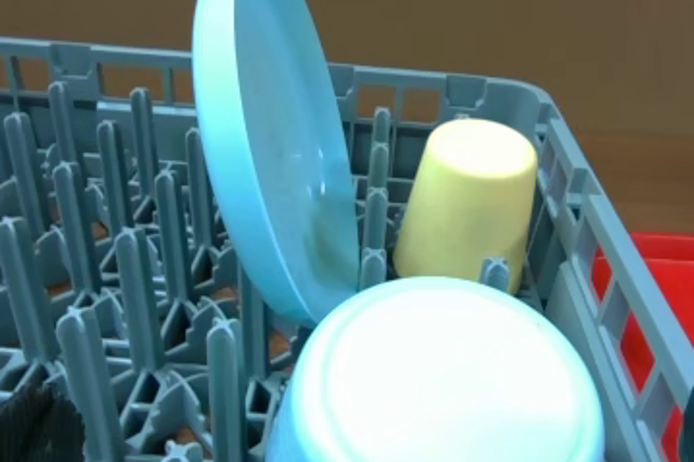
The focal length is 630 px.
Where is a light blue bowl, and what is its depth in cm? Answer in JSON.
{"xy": [437, 406], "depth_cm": 19.0}
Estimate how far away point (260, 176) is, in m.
0.219
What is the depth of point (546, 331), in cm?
21.8
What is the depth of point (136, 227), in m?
0.397
